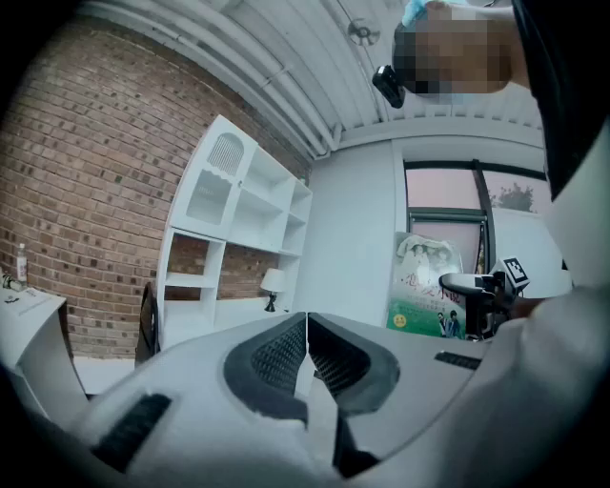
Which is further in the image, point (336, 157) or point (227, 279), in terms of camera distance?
point (336, 157)

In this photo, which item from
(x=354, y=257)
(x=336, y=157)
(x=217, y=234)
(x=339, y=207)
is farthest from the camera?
(x=336, y=157)

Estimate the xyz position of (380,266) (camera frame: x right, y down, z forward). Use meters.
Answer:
(0.655, 0.202, 1.156)

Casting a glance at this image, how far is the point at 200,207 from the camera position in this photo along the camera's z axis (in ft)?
2.322

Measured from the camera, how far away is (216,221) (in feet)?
2.589

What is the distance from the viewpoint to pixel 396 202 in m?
1.182

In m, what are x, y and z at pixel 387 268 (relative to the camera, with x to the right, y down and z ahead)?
(0.704, 0.216, 1.125)

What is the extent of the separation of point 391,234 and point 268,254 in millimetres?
1151

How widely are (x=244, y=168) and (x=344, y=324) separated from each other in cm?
90.4

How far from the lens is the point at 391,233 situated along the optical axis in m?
1.169

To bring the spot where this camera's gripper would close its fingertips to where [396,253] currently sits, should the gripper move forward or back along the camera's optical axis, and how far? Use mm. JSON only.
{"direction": "forward", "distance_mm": 148}

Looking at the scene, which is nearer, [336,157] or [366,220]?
[366,220]

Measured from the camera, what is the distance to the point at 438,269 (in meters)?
0.212

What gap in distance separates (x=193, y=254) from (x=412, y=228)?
6.309ft

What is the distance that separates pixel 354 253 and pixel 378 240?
9.98 inches

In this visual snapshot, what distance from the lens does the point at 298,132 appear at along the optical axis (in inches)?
52.04

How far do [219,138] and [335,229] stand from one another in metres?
1.230

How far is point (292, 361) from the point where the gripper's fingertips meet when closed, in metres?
0.043

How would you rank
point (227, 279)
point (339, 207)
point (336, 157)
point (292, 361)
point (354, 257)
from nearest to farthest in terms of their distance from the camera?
point (292, 361), point (227, 279), point (354, 257), point (339, 207), point (336, 157)

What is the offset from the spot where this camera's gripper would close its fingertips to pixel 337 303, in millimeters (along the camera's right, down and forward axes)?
(298, 514, 1163)

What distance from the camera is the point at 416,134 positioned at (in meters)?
1.092

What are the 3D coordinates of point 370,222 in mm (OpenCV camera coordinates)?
(617, -196, 1289)

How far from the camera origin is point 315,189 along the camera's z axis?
1.741m

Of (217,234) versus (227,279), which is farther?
(227,279)

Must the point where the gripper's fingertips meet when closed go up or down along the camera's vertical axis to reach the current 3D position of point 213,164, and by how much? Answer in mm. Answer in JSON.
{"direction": "up", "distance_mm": 456}

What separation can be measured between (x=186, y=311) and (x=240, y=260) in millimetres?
554

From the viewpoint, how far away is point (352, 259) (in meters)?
1.301
